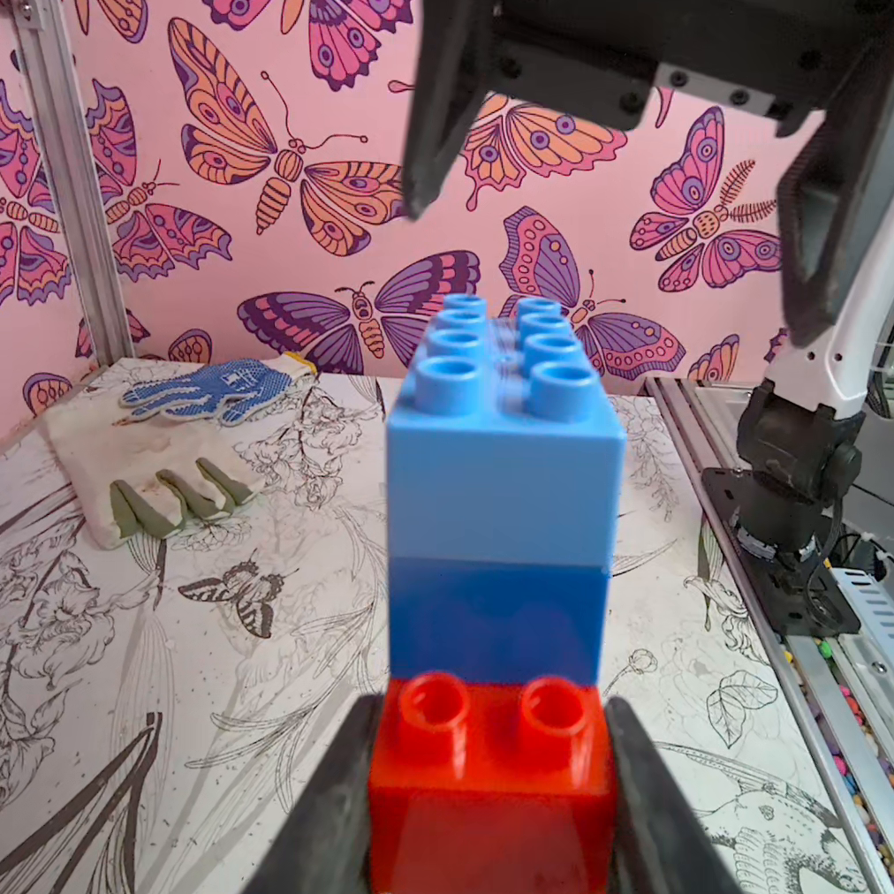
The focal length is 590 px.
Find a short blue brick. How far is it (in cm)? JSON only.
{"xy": [506, 446], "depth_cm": 7.9}
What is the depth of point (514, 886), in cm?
8.0
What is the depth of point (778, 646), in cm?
45.9
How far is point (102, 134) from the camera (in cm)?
69.9
